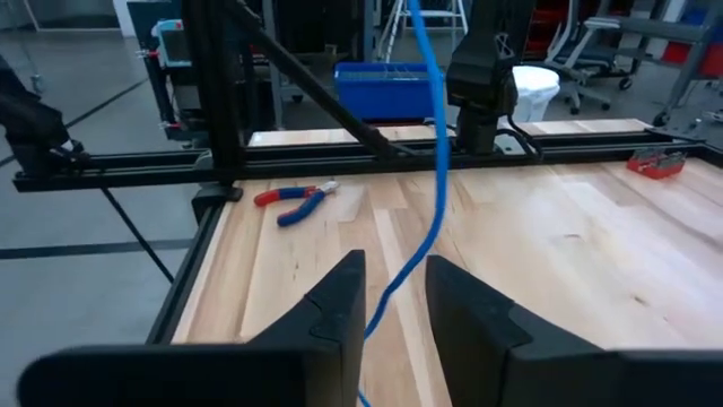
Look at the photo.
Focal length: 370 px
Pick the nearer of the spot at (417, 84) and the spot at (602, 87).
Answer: the spot at (417, 84)
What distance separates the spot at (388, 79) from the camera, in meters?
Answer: 1.78 meters
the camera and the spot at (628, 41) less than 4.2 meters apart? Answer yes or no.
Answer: yes
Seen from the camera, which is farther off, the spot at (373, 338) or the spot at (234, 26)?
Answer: the spot at (234, 26)
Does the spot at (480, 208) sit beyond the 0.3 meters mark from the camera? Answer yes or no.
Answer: yes
